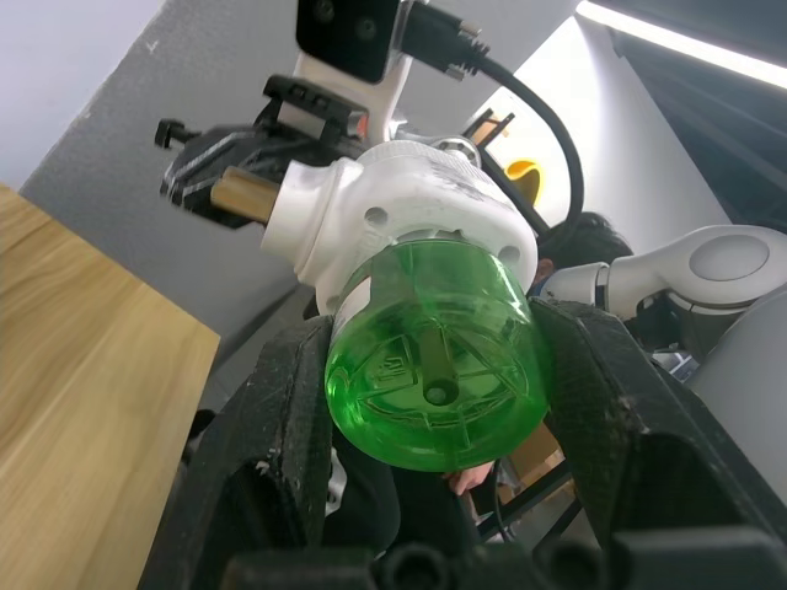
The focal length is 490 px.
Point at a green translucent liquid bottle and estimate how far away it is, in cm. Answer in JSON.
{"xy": [438, 368], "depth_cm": 9.2}
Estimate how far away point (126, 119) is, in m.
0.59
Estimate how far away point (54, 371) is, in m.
0.35
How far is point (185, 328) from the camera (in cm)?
51.0
